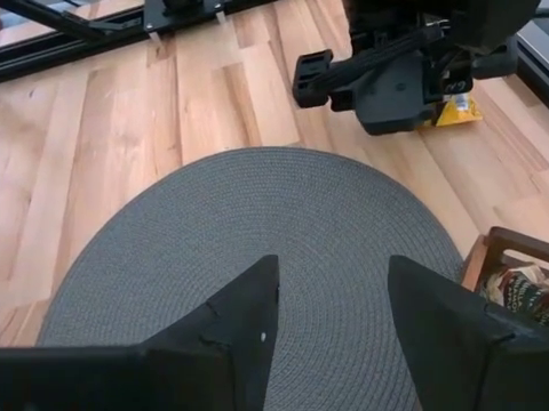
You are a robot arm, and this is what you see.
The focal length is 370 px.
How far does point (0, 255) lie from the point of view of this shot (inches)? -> 16.2 inches.
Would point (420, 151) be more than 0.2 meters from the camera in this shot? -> Yep.
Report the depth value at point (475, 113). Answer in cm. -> 36.4 centimeters.
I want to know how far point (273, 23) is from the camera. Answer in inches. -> 21.6 inches.
